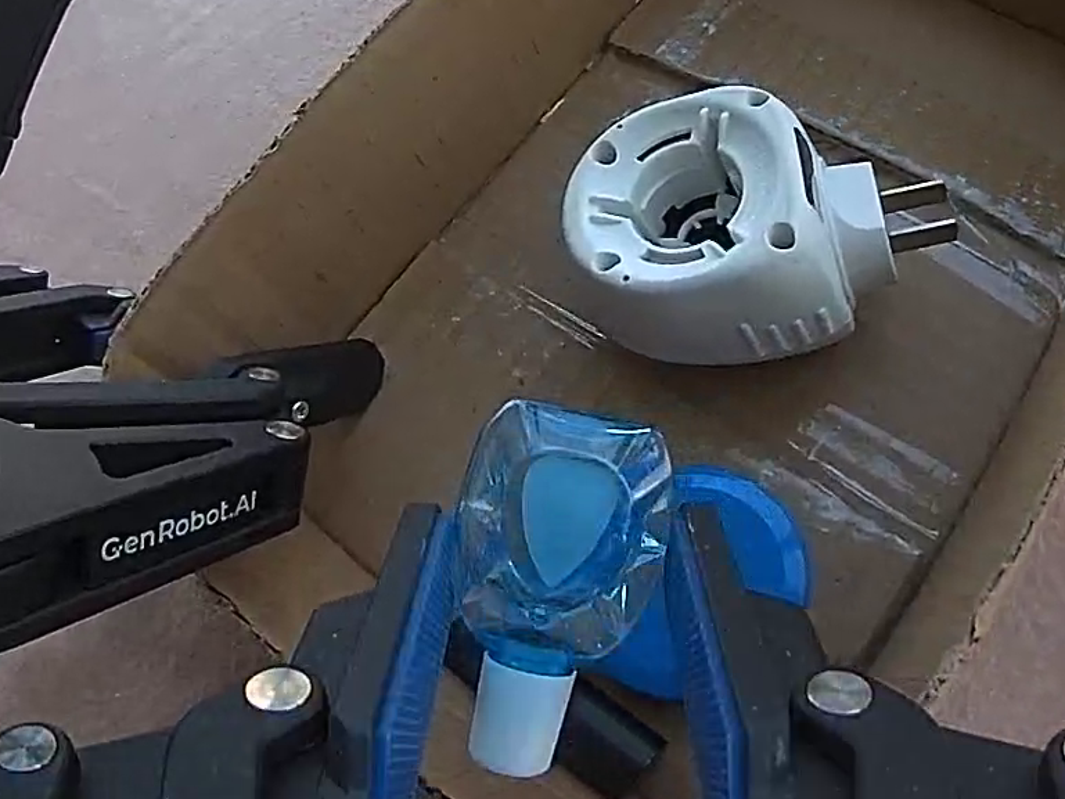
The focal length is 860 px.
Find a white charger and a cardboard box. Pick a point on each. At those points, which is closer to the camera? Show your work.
White charger: pixel (741, 218), depth: about 16.9 cm
Cardboard box: pixel (964, 11), depth: about 23.8 cm
Depths: 16.9 < 23.8
Closer to the camera: white charger
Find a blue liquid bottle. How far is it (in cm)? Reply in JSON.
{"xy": [564, 511], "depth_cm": 11.5}
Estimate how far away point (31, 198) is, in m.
0.297
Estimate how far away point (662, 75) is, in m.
0.249
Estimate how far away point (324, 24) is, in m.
0.299
